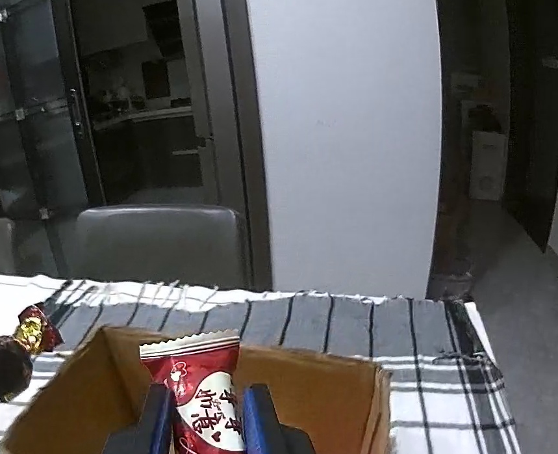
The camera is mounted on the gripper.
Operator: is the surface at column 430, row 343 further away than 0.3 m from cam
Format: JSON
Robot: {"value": true}
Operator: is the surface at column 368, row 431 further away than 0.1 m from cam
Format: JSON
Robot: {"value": true}
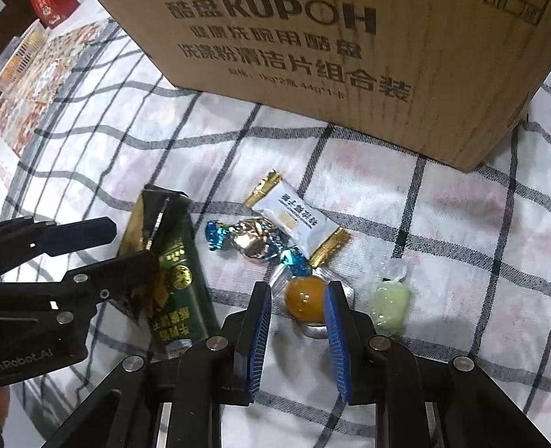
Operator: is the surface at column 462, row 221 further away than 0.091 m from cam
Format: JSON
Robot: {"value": true}
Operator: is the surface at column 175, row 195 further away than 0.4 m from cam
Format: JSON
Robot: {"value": false}
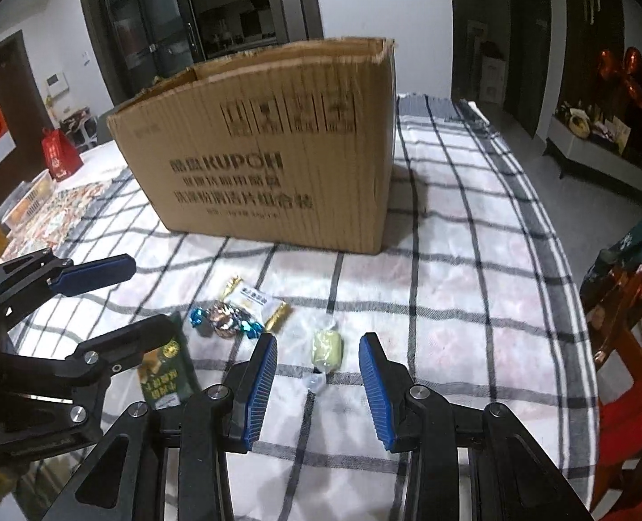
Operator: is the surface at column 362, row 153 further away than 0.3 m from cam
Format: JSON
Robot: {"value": false}
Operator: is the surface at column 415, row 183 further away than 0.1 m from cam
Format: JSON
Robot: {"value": true}
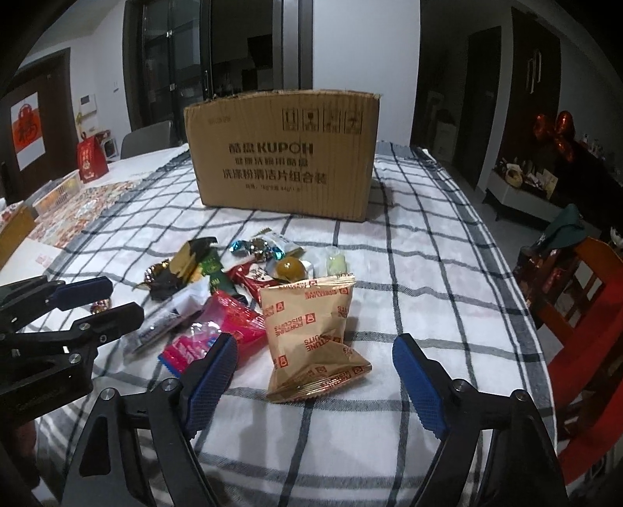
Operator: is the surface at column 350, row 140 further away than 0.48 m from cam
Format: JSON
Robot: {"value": false}
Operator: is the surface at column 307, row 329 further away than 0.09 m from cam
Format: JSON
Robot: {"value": true}
